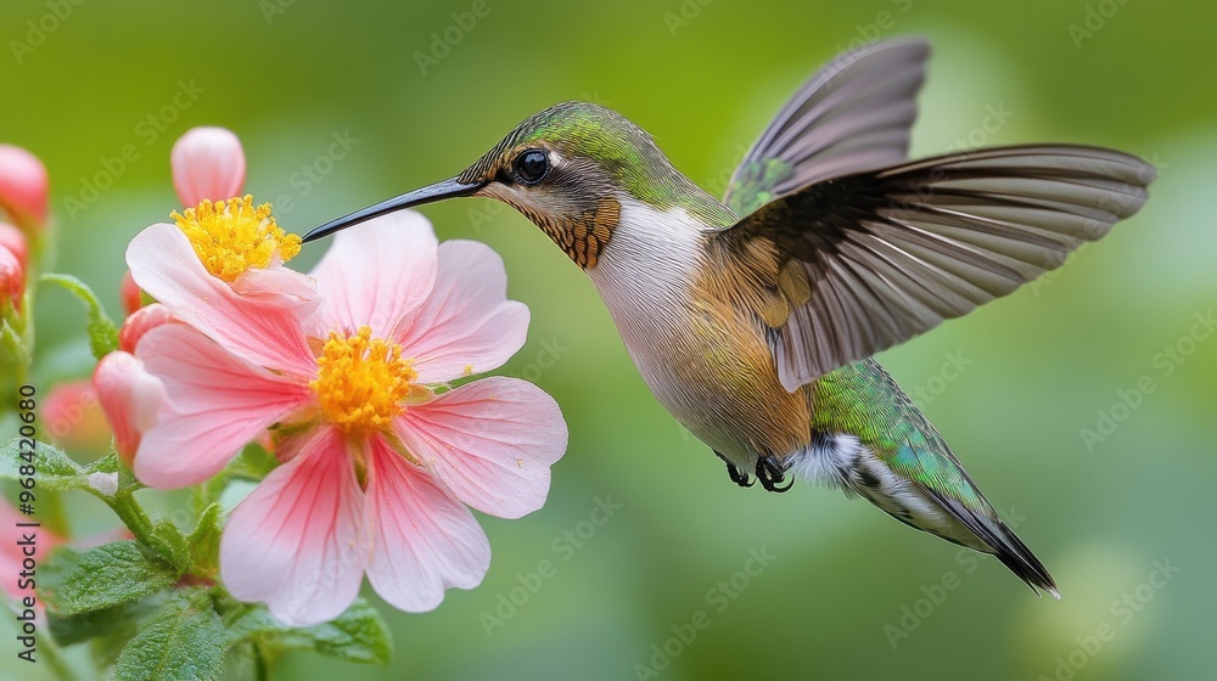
Question: In three-dimensional space, how far apart are pixel column 947, row 218 and the hummingbird near column 809, row 275?
Answer: 1.6 cm

Question: The hummingbird is how far from the camera?
Answer: 17.1 cm

Question: Please give distance of pixel column 1067, row 462 from pixel column 712, row 527.
Answer: 5.0 cm

Question: Which lies at the greater depth: pixel column 896, row 443 or pixel column 1067, row 462?
Answer: pixel column 1067, row 462

Question: How much larger is the depth of pixel column 712, row 527 than that of pixel column 947, row 218?
Answer: 7.1 cm

